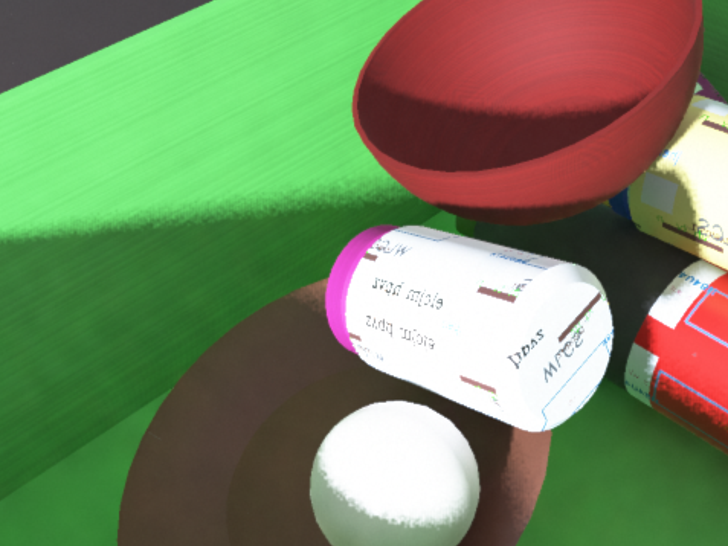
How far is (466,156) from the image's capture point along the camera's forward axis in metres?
0.566

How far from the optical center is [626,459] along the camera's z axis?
1.835 ft

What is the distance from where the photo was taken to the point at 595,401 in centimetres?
59.2

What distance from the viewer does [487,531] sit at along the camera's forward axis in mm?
404

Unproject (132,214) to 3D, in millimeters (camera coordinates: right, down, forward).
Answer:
(-120, -30, 545)

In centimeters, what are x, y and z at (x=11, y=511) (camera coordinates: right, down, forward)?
(-19.0, 13.0, 56.8)

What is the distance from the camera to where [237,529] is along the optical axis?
47.2 cm

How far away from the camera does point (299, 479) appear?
47.5 cm

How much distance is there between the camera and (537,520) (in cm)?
53.4

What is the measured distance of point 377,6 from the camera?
1.964 feet

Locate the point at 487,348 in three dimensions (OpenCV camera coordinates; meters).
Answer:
(0.045, 0.027, 0.372)

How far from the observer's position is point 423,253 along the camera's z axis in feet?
1.367
